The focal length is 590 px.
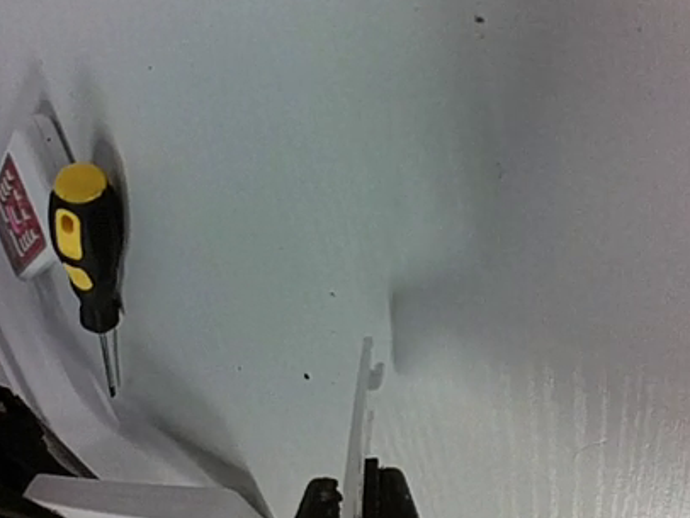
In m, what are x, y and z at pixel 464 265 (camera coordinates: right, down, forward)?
(0.022, 0.001, 0.106)

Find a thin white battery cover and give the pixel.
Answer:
(362,449)

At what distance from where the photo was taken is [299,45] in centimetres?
11.0

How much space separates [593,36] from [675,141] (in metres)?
0.019

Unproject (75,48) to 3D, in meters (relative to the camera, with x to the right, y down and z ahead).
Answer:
(-0.093, -0.071, 0.177)

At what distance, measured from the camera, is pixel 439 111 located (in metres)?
0.095

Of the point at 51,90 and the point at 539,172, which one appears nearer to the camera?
the point at 539,172

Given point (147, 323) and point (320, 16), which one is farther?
point (147, 323)

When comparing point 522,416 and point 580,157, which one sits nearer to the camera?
point 580,157

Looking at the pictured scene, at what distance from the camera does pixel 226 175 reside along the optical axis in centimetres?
14.5

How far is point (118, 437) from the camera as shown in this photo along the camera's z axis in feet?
1.168

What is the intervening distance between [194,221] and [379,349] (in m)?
0.068

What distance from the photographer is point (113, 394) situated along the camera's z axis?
31.0 cm

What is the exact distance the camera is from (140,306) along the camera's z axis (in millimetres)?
223

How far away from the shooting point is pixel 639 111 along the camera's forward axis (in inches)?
2.87

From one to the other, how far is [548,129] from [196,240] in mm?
114

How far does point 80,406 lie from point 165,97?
0.331m

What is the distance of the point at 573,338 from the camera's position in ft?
0.317
